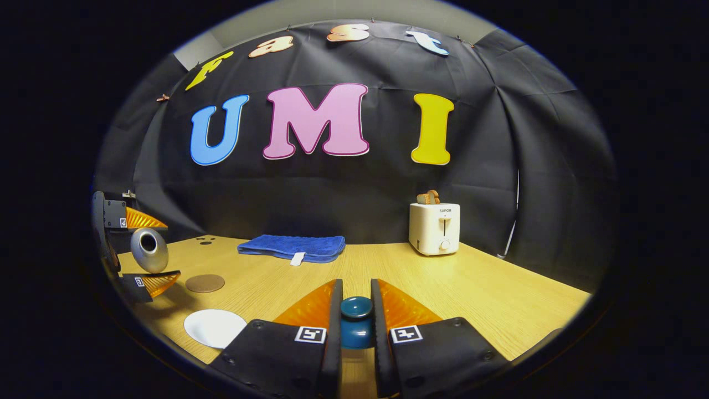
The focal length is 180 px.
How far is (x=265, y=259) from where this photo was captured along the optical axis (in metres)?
0.48

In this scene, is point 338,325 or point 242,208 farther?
point 242,208

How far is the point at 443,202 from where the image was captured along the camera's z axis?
23.90 inches

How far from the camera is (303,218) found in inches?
25.19

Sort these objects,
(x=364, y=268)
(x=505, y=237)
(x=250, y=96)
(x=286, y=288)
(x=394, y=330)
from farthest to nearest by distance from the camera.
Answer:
(x=505, y=237) > (x=250, y=96) > (x=364, y=268) > (x=286, y=288) > (x=394, y=330)

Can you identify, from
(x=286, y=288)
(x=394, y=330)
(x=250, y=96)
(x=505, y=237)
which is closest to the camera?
(x=394, y=330)

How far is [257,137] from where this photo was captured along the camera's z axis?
1.738 feet

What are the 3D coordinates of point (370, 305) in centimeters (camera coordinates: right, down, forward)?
(1.0, 7.4, 9.8)

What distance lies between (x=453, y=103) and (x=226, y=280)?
936 mm

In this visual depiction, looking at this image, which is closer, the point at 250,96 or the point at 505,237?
the point at 250,96

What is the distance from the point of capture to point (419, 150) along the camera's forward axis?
565 mm

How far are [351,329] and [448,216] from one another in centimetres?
43.6

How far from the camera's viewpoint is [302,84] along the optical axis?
1.604ft

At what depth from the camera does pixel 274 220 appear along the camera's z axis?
63.5 cm

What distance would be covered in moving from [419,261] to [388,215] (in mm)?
247

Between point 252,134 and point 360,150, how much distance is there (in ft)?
1.33

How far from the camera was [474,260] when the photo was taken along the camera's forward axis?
391 millimetres

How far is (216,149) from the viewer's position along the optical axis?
1.635ft

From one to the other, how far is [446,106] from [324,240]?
2.373 feet

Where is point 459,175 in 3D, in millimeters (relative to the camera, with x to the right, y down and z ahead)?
(379, -118, 559)

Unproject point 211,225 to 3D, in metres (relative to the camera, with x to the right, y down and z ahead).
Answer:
(-0.661, 0.108, 0.612)

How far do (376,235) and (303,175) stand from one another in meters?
0.38

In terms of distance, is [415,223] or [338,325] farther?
[415,223]
